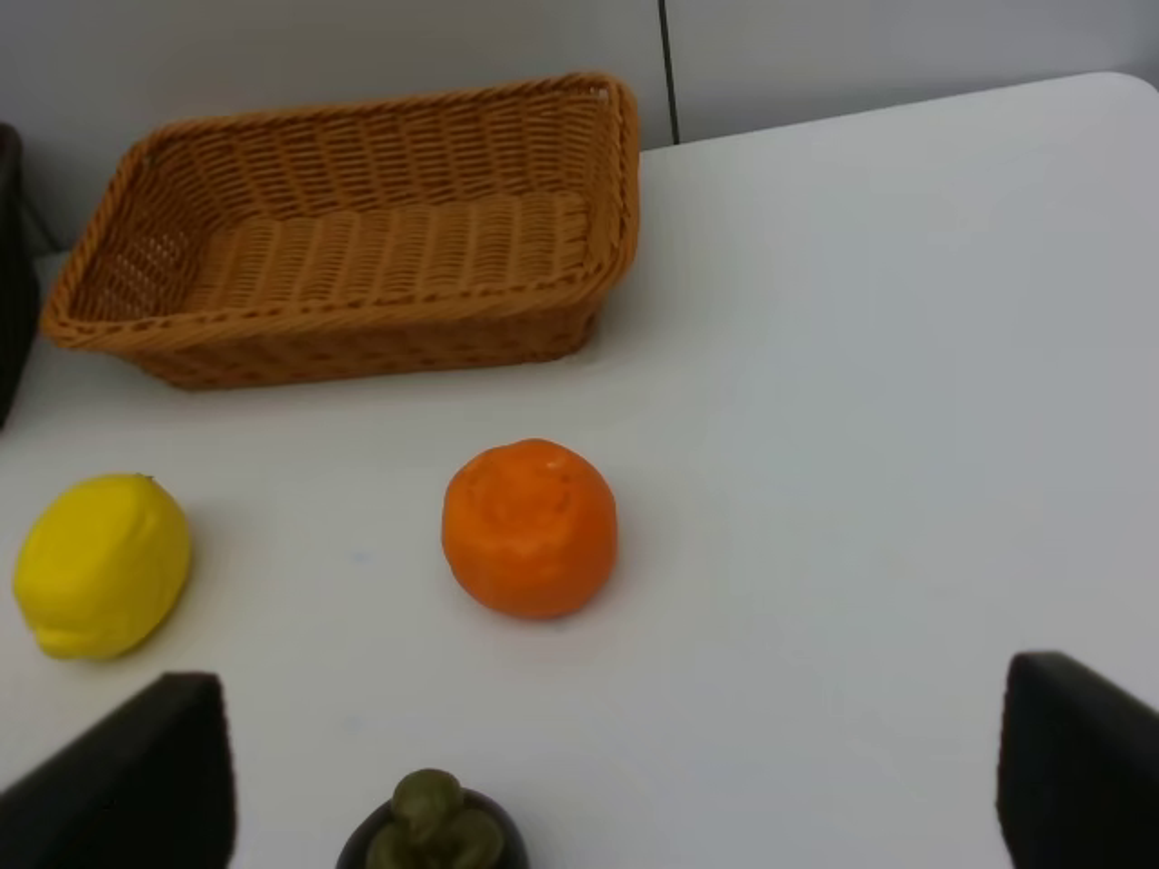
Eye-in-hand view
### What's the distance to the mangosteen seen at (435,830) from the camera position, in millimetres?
approx. 335 millimetres

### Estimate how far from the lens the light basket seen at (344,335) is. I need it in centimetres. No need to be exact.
approx. 51 centimetres

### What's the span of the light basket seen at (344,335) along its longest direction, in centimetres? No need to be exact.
approx. 29 centimetres

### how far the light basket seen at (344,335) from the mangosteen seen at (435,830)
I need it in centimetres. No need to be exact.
approx. 25 centimetres

